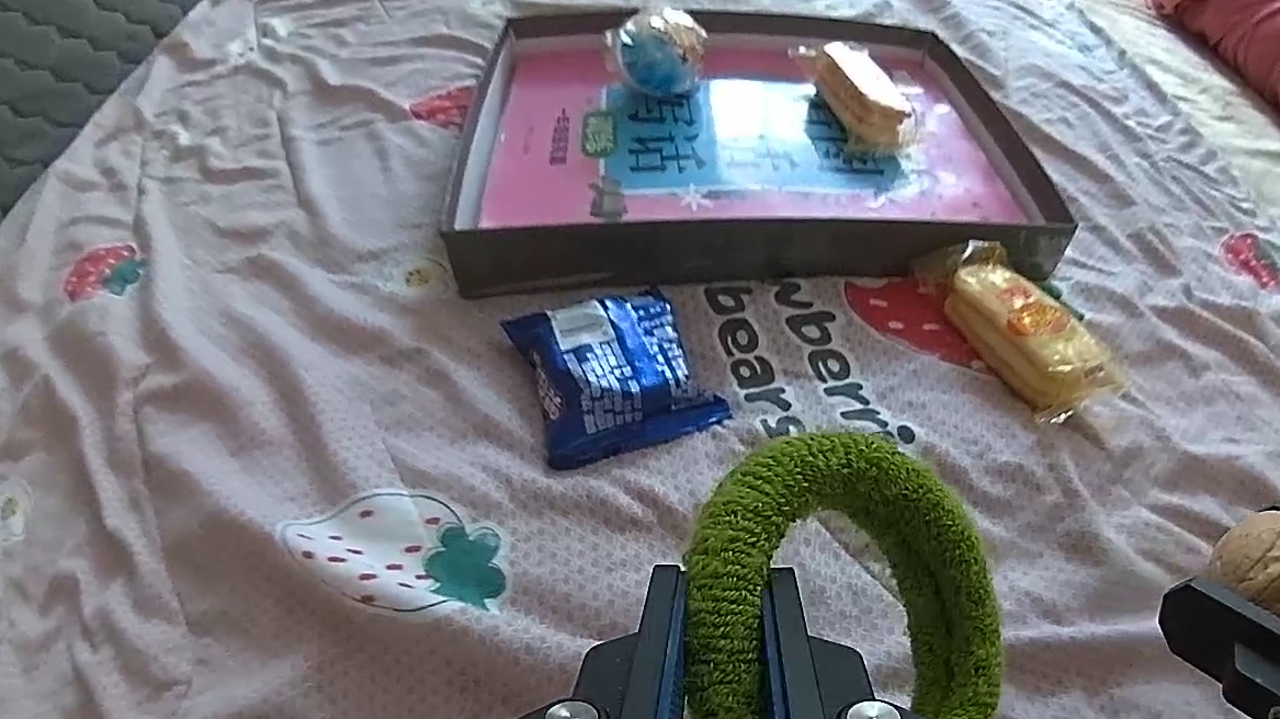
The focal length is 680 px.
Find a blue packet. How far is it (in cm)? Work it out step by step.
Position in the image: (612, 374)
Edges: (538, 397), (685, 348)
Apparent span = √((685 - 538)² + (397 - 348)²) = 155 px
True span ≈ 5.8 cm
Distance from the camera = focal length · true span / apparent span = 680 · 5.8 / 155 = 25.4 cm
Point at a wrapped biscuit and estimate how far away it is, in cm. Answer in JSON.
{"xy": [862, 94], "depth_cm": 35.4}
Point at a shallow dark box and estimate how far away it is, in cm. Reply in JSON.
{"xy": [758, 253], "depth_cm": 29.3}
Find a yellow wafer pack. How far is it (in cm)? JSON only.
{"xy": [1029, 332], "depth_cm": 25.6}
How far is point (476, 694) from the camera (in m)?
0.174
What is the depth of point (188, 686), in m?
0.158
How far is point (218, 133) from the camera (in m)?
0.341
